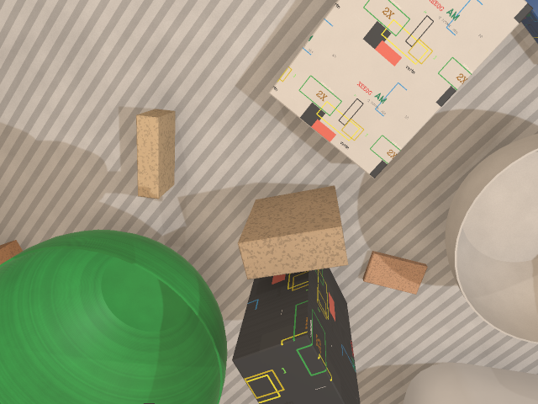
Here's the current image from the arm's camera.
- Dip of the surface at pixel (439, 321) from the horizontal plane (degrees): 0°
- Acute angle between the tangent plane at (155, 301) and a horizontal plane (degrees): 0°
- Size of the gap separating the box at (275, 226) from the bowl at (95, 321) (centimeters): 3.9 centimetres
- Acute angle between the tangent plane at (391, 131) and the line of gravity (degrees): 90°
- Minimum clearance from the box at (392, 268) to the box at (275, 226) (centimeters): 4.6 centimetres
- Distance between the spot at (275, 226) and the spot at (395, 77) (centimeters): 13.4 centimetres
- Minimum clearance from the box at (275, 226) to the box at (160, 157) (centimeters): 7.6 centimetres
